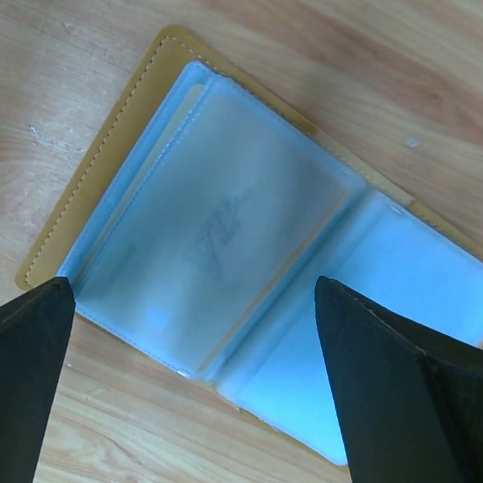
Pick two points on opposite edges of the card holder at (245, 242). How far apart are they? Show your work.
Physical size ≈ 10.0 cm
Edge pixels: (202, 381), (352, 155)
Apparent size = sqrt((352 - 202)^2 + (381 - 155)^2) = 271 px
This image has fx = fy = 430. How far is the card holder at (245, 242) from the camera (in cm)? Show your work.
Distance = focal length * physical size / apparent size = 430 * 10.0 / 271 = 15.9 cm
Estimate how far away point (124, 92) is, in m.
0.14
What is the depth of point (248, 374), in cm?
16.5
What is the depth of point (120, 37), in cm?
13.5
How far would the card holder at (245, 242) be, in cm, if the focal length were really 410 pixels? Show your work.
Distance = focal length * physical size / apparent size = 410 * 10.0 / 271 = 15.1 cm
